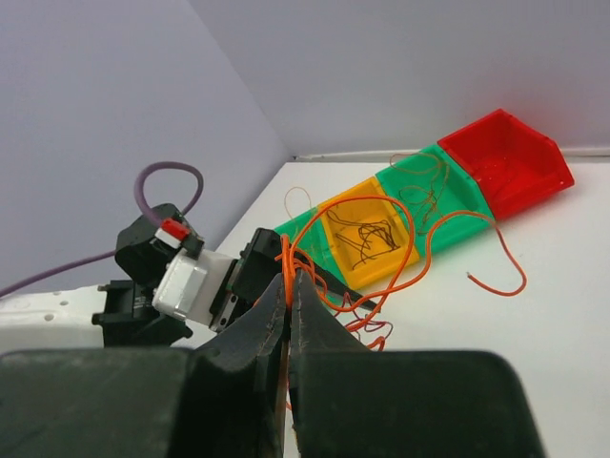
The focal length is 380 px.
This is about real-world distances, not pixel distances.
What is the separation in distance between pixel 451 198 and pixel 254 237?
1.453 feet

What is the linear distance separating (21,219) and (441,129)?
0.790m

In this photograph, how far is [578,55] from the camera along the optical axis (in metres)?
0.513

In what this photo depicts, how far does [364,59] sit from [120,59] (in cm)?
47.5

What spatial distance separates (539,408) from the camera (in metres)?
0.397

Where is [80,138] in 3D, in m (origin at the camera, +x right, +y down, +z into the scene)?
(-0.427, -0.175, 0.702)

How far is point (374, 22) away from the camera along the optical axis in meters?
0.636

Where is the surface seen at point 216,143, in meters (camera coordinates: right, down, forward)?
(-0.218, -0.214, 0.910)

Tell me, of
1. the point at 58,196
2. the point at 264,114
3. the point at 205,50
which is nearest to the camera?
the point at 58,196

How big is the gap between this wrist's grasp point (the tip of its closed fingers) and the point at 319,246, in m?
0.550

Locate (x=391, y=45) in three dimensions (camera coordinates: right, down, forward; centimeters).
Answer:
(14.7, -32.6, 65.3)

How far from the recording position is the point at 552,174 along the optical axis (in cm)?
53.6

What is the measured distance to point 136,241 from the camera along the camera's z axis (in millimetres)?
327

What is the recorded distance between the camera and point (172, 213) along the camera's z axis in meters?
0.337

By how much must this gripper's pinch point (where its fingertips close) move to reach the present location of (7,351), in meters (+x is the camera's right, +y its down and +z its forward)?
(-0.268, 0.090, 0.190)

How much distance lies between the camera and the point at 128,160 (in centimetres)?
76.9

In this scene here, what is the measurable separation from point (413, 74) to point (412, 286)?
1.250ft

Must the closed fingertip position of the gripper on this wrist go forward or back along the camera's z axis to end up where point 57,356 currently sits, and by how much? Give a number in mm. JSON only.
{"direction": "back", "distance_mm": 115}

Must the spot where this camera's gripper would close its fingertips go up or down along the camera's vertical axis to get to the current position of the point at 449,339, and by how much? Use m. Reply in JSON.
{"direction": "down", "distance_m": 0.122}

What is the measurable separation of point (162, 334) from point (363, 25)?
0.590 meters

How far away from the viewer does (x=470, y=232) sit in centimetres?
55.8

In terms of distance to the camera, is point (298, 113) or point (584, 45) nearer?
point (584, 45)

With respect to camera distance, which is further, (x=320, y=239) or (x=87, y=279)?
(x=87, y=279)

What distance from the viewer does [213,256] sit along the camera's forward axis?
30.6 cm

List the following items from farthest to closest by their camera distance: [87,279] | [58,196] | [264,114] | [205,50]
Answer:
[264,114]
[205,50]
[87,279]
[58,196]

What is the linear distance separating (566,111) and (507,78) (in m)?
0.102

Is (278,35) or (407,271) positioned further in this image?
(278,35)
